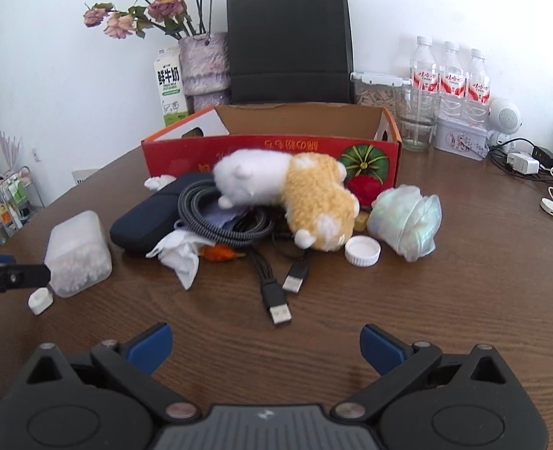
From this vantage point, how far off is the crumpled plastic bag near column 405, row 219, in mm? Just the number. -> 208
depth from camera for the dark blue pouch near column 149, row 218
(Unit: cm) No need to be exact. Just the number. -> 26
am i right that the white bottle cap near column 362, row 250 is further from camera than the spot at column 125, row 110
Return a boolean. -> false
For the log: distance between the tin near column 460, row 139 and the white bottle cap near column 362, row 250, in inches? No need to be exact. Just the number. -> 16
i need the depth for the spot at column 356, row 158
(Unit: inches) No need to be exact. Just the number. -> 12
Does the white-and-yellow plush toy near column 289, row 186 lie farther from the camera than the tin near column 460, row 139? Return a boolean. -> false
